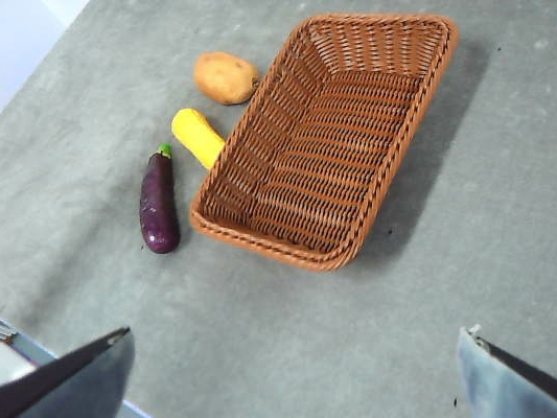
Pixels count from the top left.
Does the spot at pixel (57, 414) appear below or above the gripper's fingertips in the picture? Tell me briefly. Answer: In the picture, the spot at pixel (57, 414) is below the gripper's fingertips.
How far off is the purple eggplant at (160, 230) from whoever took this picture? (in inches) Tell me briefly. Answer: 20.6 inches, roughly.
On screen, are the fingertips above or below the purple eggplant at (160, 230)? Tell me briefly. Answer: The fingertips appear below the purple eggplant at (160, 230) in the image.
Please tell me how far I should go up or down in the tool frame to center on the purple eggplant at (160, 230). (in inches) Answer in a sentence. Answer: You'd move 3.8 inches down.
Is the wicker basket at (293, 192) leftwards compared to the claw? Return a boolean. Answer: true
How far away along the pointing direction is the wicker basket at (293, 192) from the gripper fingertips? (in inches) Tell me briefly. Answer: 15.3 inches from the fingertips.
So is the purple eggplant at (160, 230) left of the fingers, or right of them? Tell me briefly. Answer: Left, judging by the image.
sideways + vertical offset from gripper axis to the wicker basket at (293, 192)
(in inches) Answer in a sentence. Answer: Shift 0.6 inches left and 2.2 inches down.
